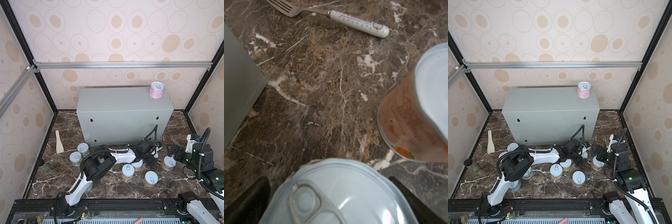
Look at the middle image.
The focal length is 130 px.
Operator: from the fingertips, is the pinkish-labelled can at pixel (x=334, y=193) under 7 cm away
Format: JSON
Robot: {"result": true}
